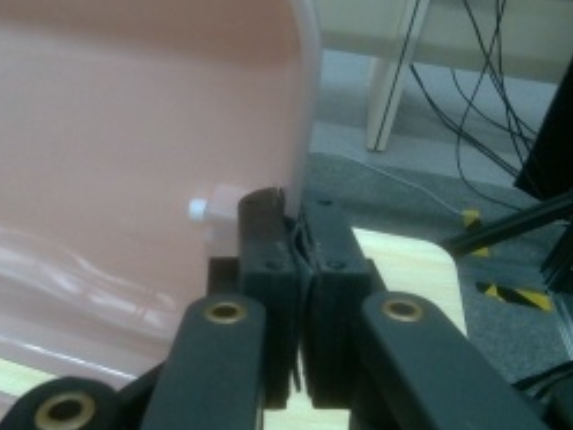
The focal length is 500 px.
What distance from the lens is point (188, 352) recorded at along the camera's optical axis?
0.062 meters

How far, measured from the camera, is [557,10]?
1.286 m

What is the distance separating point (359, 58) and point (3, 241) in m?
2.124

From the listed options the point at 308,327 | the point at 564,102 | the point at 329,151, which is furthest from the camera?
the point at 329,151

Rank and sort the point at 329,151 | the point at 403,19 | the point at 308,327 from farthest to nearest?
the point at 329,151, the point at 403,19, the point at 308,327

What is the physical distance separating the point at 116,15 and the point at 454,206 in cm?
142.2

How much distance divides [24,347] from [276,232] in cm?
13.0

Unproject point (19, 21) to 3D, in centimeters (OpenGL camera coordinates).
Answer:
(-8.3, 6.0, -14.6)

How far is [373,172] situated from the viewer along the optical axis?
5.057 ft

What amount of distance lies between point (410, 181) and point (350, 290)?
149.6cm

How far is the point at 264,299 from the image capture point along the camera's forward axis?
3.06 inches

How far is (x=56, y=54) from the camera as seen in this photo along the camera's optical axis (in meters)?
0.148

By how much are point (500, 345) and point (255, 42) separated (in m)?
1.152

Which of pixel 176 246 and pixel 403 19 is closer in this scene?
pixel 176 246

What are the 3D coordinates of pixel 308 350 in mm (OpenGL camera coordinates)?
(3, -21, -81)

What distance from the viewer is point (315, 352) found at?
3.12 inches

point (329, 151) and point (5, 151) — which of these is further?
point (329, 151)

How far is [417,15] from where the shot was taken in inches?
53.88

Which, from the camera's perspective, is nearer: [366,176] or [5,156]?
[5,156]

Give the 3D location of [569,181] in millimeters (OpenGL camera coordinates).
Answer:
(663, 81, -1247)

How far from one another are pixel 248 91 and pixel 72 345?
111 millimetres

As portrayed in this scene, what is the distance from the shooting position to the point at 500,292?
4.082 feet

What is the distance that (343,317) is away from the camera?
0.079 metres
